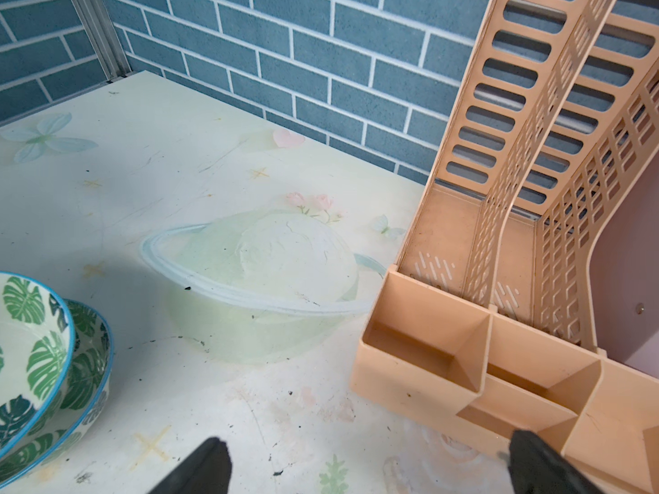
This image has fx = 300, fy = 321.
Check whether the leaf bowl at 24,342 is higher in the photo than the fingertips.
yes
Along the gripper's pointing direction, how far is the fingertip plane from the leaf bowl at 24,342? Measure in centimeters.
11.3
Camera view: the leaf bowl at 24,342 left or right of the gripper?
left
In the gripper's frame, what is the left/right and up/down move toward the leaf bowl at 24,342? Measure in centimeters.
24.7 to the left; 5.4 down
